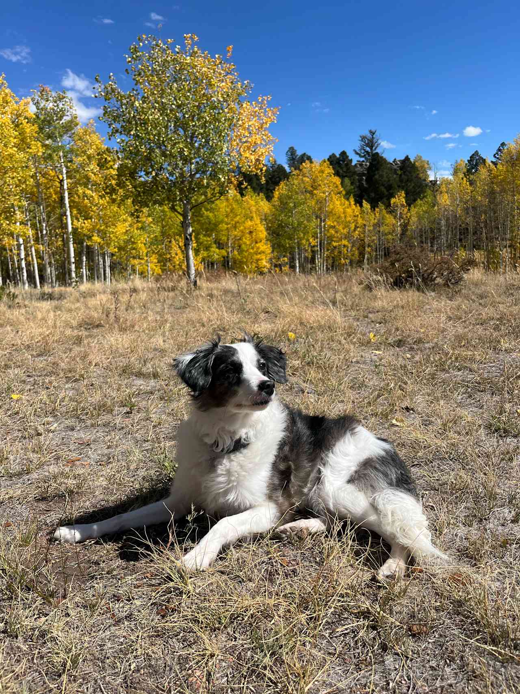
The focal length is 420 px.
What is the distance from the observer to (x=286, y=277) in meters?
14.4

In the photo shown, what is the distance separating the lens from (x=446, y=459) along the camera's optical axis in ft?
11.6

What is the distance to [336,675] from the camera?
175cm

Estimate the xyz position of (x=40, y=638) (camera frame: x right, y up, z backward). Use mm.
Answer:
(-993, -1314, -1905)

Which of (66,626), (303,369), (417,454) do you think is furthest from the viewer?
(303,369)

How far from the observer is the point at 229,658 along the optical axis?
1811 mm

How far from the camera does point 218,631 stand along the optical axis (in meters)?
1.96

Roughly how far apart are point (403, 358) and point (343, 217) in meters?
37.4

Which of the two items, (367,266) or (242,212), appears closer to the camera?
(367,266)

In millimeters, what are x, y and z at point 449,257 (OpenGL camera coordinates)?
(4730, 2226, -10508)

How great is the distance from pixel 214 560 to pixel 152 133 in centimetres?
1370

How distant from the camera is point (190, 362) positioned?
2.72 metres

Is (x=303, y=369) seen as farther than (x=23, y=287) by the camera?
No

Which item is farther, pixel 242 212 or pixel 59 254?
pixel 59 254

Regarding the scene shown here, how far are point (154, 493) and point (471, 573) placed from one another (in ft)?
7.09

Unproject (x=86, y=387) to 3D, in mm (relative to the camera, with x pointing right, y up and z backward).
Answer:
(-2135, -496, -5199)

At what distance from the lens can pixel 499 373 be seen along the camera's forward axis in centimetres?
514

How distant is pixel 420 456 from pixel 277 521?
155 centimetres

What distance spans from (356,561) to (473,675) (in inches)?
30.5

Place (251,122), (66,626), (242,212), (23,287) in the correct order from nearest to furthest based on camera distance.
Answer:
(66,626)
(251,122)
(23,287)
(242,212)

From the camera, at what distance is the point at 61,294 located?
14938 mm

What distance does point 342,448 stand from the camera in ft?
9.18

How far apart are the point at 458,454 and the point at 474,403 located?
1.22 meters
